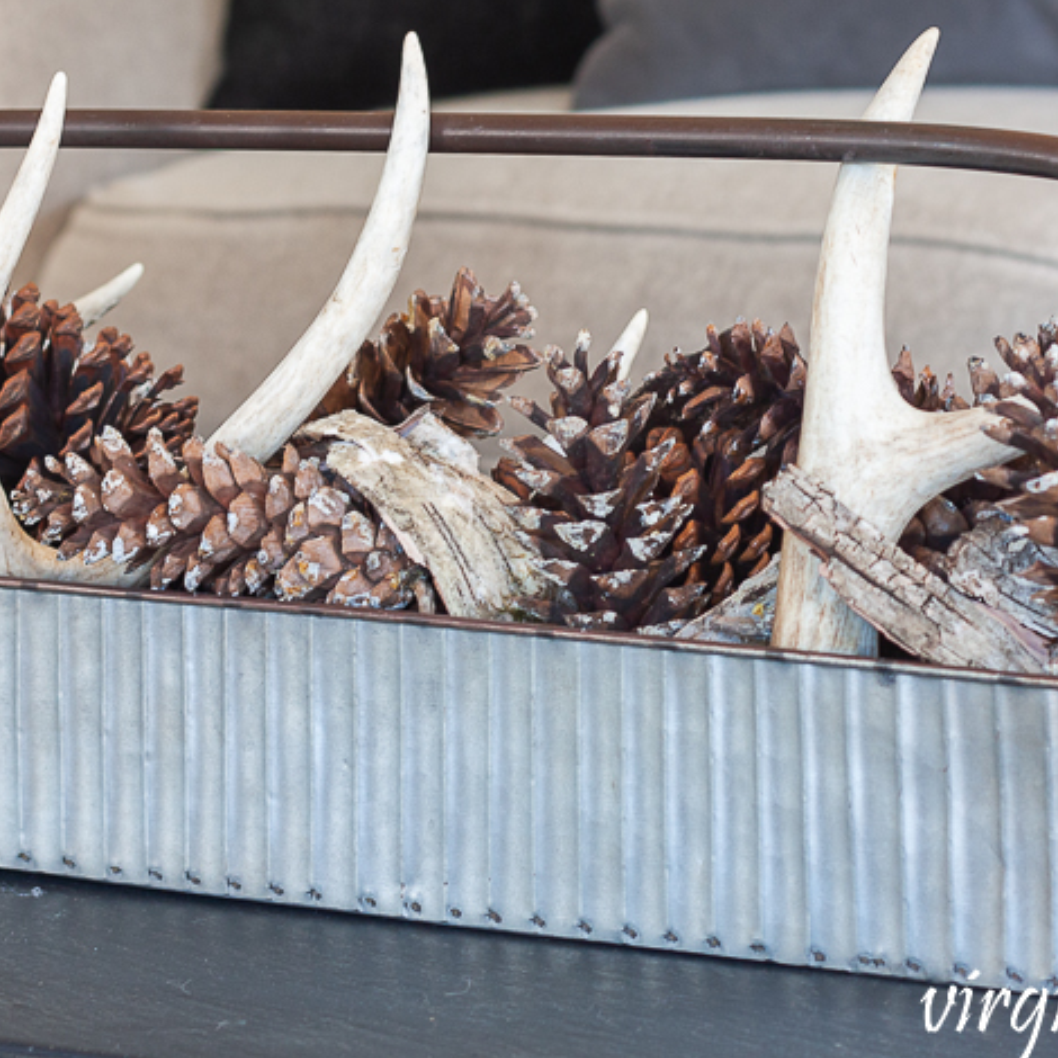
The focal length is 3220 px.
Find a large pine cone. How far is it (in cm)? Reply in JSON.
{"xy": [217, 523], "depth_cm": 88.3}
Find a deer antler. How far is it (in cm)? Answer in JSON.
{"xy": [872, 406], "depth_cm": 85.8}
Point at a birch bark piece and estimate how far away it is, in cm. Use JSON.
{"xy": [899, 586], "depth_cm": 83.5}
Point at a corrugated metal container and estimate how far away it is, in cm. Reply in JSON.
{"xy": [570, 759], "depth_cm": 85.4}
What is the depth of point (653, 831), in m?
0.85
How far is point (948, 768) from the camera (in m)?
0.82
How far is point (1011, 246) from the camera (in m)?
1.50
